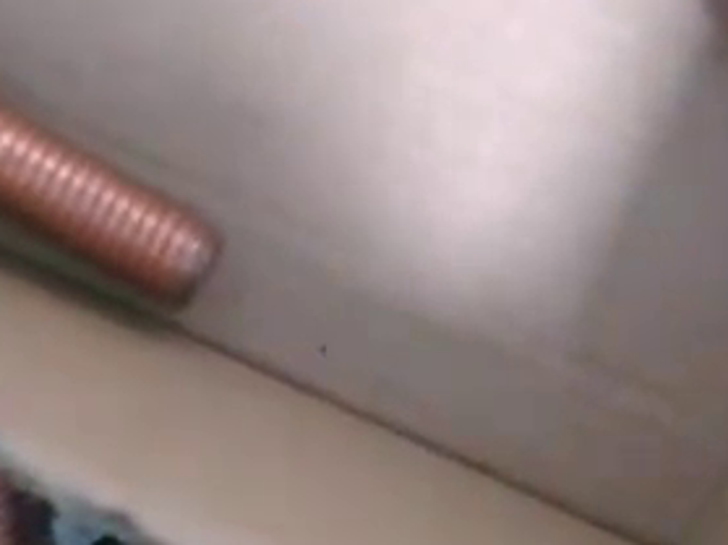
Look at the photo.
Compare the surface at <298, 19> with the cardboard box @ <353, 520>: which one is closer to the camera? The cardboard box @ <353, 520>
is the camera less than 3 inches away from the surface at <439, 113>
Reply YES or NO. NO
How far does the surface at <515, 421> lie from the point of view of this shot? 13.4 centimeters
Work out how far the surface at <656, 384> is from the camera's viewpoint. 13.3 centimeters
